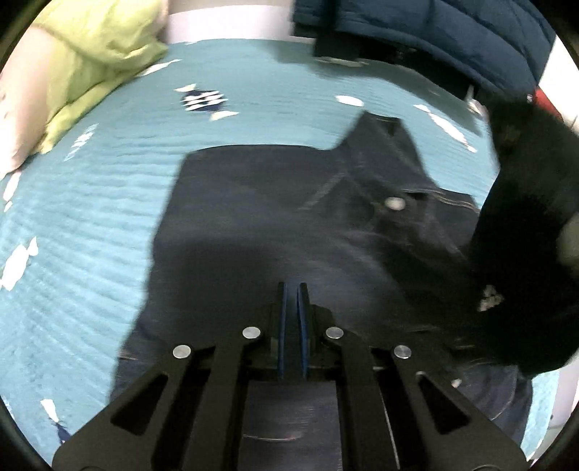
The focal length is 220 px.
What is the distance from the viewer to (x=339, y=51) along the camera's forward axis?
35.8cm

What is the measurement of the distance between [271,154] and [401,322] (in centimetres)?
21.8

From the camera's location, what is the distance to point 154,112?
282mm

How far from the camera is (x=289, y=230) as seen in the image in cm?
20.1

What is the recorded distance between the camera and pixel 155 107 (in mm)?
289

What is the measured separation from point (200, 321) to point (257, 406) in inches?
3.11

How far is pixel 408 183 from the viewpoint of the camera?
21.4cm

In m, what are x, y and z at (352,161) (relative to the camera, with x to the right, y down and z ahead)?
(0.072, -0.084, 0.242)

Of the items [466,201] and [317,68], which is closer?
[466,201]

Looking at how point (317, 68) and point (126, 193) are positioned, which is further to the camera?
point (317, 68)

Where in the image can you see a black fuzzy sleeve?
(525, 236)

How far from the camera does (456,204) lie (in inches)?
9.49

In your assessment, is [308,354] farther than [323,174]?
No

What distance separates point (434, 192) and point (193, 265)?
0.296 metres

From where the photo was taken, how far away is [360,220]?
20.7 centimetres

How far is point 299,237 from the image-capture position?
7.80 inches

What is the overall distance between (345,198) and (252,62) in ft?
1.379

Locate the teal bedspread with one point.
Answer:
[91, 236]

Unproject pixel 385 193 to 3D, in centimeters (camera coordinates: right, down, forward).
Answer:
(9.6, -4.1, 20.7)
